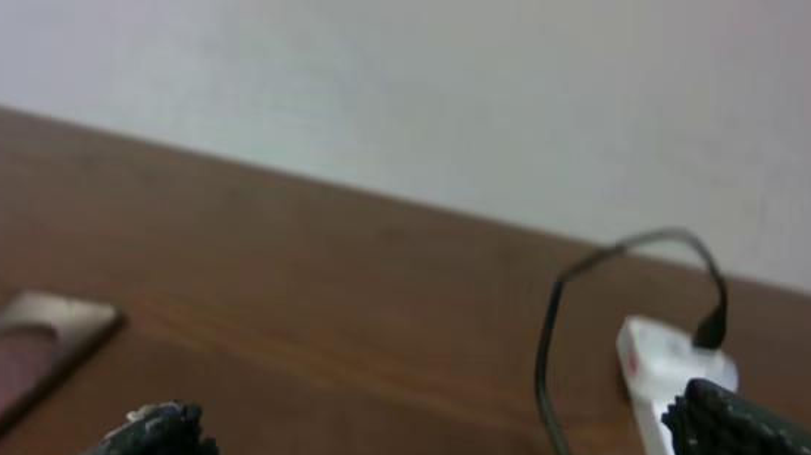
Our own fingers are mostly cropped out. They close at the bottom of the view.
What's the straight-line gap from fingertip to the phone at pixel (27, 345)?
approx. 13.3 inches
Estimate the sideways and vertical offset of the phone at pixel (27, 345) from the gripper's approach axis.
left by 10.3 inches; down by 4.3 inches
